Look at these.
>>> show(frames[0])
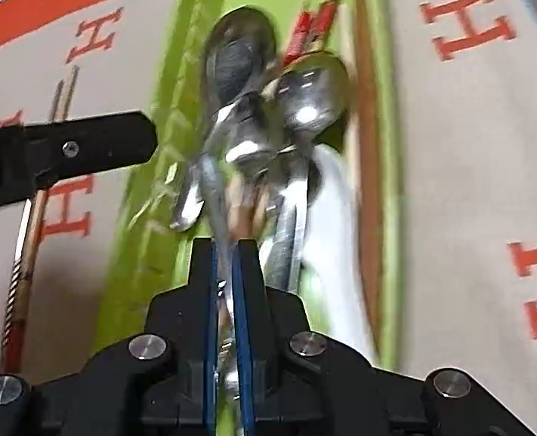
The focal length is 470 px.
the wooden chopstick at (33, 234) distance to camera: 276 millimetres
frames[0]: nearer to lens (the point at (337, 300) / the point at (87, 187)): the point at (337, 300)
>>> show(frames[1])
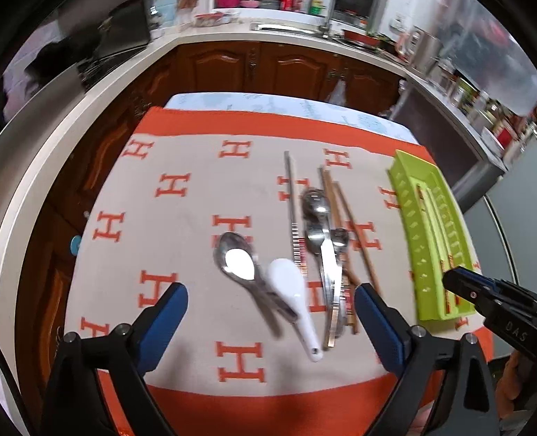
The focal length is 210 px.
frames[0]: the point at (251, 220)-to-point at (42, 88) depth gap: 109 millimetres
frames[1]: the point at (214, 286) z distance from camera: 218 millimetres
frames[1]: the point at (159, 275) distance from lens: 214 millimetres
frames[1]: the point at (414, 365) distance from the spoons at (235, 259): 203 millimetres
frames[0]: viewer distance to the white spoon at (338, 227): 201 millimetres
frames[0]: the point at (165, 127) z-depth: 229 millimetres
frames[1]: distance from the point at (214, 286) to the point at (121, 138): 473 millimetres
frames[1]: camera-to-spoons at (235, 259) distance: 230 millimetres
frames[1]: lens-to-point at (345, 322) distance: 210 millimetres
